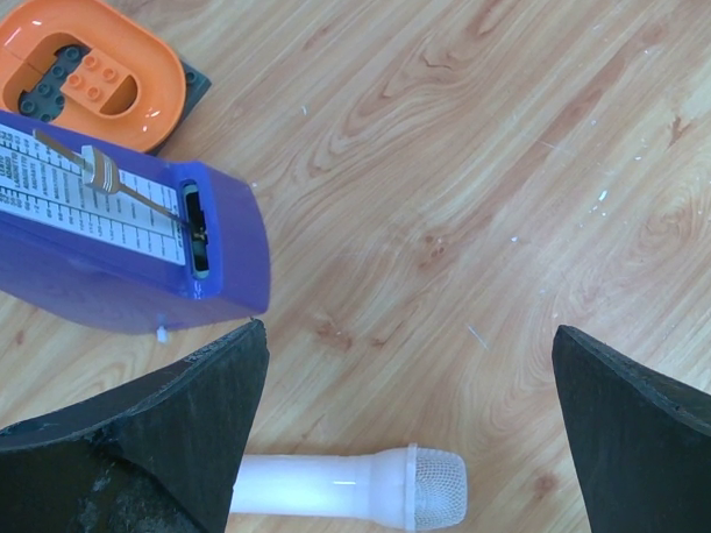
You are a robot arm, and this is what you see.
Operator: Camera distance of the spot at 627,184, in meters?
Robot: 0.332 m.
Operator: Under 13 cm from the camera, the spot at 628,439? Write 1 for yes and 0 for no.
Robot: 1
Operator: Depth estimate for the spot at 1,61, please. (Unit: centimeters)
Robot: 36.6 cm.
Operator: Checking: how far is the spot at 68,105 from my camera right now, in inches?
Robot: 14.2 in.
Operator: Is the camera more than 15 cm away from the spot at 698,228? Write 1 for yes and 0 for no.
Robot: 1
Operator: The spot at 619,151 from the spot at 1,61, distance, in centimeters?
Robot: 42.6 cm.
